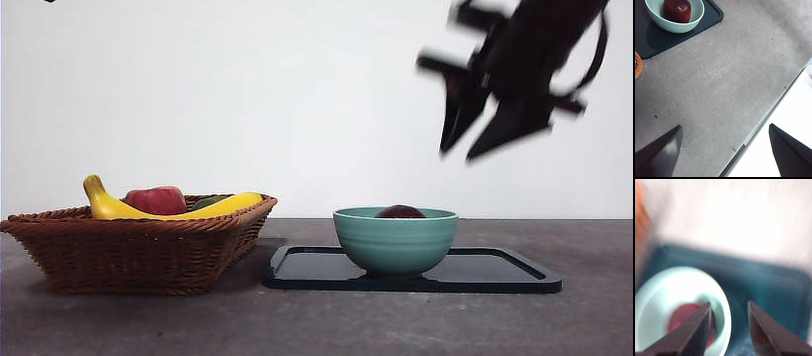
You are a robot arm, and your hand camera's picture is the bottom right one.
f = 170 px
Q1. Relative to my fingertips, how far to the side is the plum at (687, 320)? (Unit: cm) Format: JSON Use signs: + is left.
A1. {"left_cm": 2.4}

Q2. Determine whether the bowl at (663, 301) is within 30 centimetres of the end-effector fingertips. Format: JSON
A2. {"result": true}

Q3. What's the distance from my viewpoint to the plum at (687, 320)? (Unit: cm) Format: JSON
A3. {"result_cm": 9.3}

